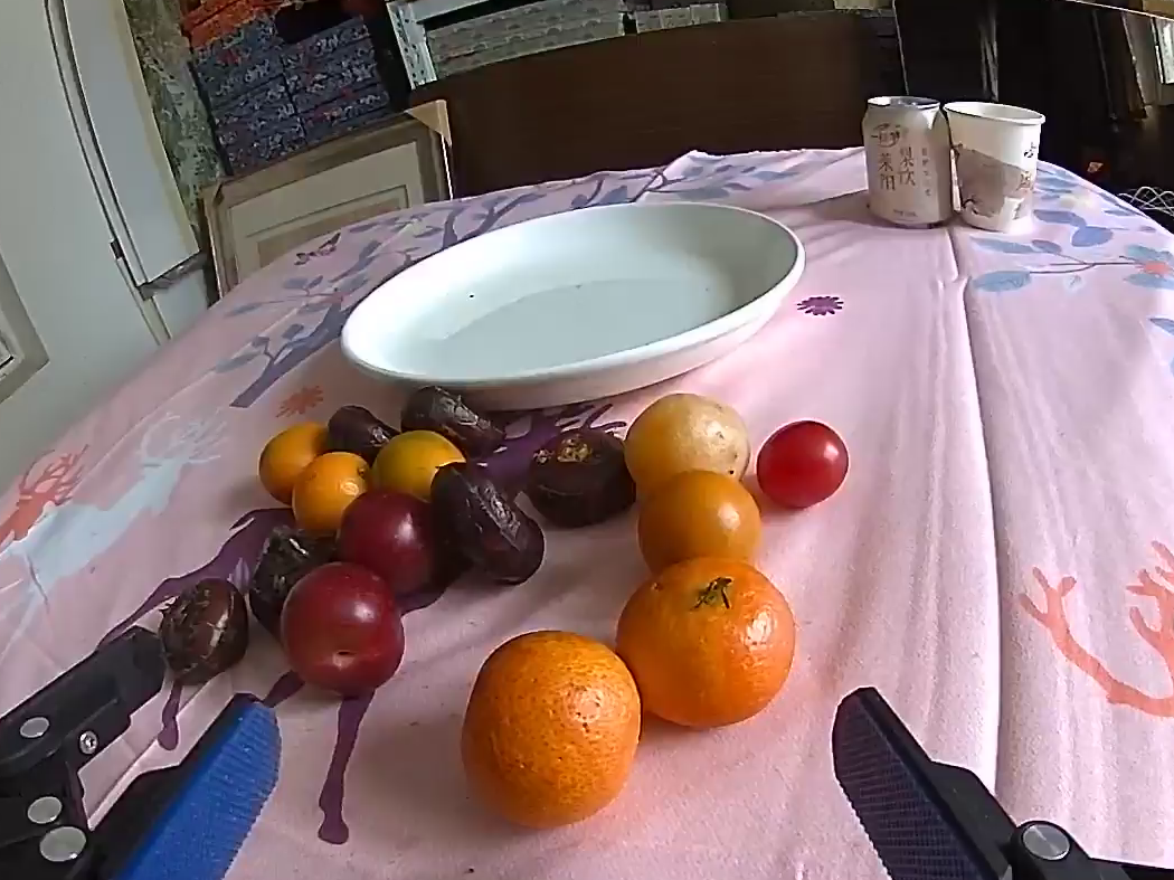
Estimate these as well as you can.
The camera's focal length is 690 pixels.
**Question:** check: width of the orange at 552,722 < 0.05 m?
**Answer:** yes

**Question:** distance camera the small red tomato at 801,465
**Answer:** 0.217 m

